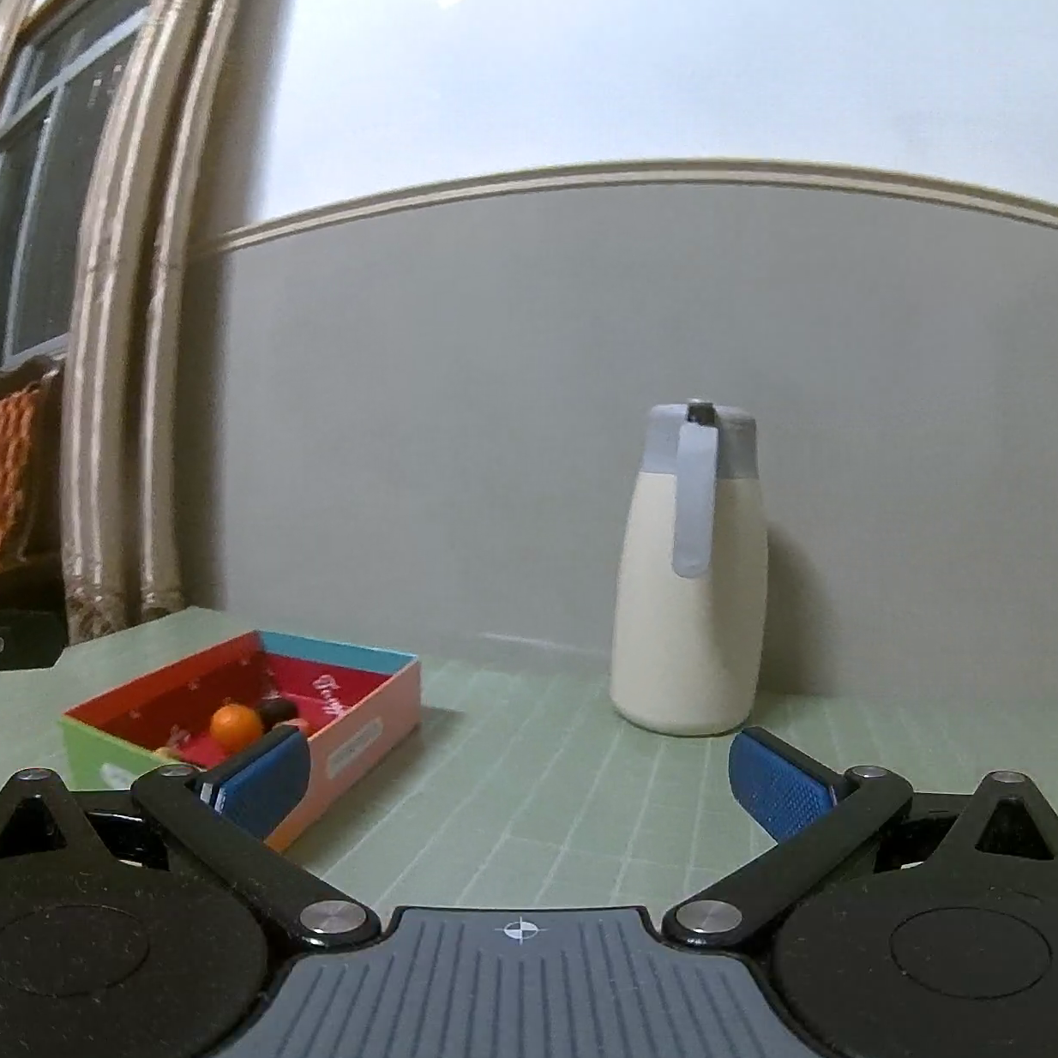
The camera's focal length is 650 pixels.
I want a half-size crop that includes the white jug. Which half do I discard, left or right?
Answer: left
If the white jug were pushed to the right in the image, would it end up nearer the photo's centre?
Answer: no
